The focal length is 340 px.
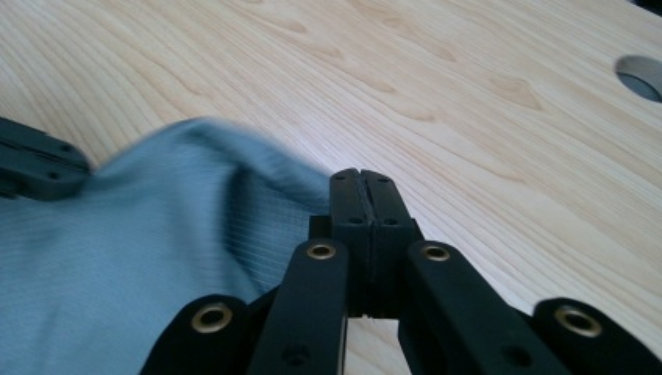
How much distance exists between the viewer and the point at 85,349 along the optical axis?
135 mm

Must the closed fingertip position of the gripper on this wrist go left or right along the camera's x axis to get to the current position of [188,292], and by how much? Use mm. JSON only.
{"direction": "left", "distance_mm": 74}

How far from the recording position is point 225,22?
0.255 metres

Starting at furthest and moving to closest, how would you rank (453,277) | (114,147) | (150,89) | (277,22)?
(277,22) > (150,89) > (114,147) > (453,277)

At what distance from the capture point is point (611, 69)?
252 millimetres

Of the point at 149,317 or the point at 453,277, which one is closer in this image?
the point at 453,277

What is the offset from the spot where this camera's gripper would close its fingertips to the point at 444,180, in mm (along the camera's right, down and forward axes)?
(57, -10, 84)

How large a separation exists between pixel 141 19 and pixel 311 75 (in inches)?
5.46

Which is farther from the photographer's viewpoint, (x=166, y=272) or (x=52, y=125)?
(x=52, y=125)

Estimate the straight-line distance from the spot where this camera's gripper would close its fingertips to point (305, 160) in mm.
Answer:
91

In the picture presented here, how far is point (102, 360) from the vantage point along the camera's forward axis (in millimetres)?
132

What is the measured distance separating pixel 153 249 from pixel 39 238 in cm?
5.5

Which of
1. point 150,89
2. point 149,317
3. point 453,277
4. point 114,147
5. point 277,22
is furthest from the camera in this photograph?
point 277,22

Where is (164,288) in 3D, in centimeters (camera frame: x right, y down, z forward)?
(-7.7, 4.7, 15.7)

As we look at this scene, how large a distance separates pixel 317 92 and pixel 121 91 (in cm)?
12.6

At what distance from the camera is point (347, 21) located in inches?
10.35

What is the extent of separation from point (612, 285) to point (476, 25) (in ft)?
0.672

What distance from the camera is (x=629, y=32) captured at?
0.902 feet

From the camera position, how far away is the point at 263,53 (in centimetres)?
24.0

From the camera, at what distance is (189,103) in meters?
0.214

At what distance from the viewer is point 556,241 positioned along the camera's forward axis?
181 mm

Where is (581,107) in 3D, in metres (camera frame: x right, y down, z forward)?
(0.173, -0.055, 0.231)

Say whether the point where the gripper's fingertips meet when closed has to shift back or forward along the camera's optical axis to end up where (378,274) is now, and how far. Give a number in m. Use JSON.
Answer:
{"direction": "back", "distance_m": 0.030}

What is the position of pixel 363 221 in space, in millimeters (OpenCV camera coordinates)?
(8, 8, 83)

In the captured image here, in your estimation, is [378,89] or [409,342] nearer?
[409,342]

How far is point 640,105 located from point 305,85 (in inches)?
9.20
